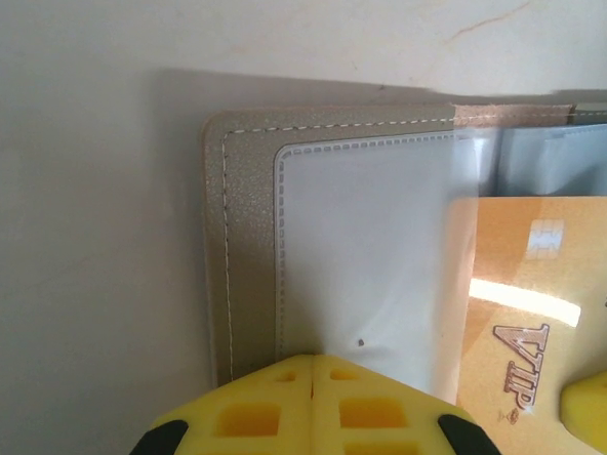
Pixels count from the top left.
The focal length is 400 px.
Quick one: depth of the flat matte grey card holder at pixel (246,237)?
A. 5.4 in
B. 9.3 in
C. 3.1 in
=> C.
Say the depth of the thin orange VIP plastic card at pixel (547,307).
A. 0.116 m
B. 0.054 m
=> A.
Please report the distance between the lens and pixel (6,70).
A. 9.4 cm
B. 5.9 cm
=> B.
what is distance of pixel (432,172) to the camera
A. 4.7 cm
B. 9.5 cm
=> B.
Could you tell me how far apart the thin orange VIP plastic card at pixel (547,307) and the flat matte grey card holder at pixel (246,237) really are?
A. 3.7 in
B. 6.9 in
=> A.
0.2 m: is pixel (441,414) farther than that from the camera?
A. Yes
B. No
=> B.
